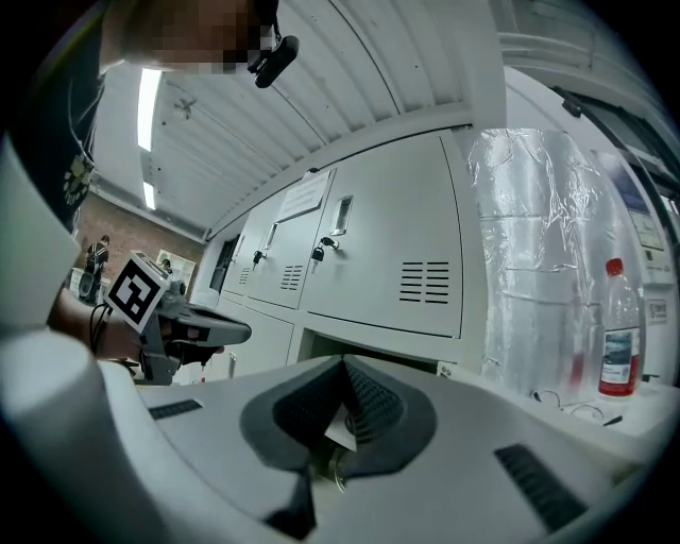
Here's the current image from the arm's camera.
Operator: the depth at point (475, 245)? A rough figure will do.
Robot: 18 centimetres.
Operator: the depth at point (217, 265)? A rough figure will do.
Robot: 341 centimetres.
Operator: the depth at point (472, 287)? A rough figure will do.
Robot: 17 centimetres.
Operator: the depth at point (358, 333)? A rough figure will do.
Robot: 24 centimetres.
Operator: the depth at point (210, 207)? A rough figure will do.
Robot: 257 centimetres.
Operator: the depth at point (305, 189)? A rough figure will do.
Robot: 49 centimetres.
